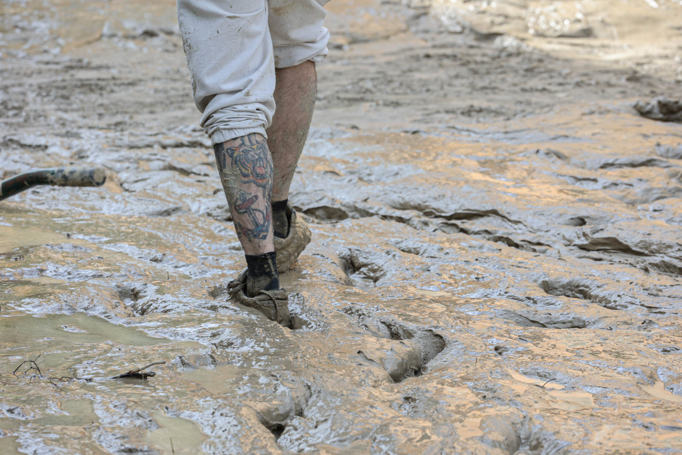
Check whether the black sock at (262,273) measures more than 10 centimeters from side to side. Nope
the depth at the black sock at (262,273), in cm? 150.5 centimeters
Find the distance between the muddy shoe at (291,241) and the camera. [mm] 1721 millimeters
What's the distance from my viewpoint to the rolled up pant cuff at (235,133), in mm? 1442 millimeters
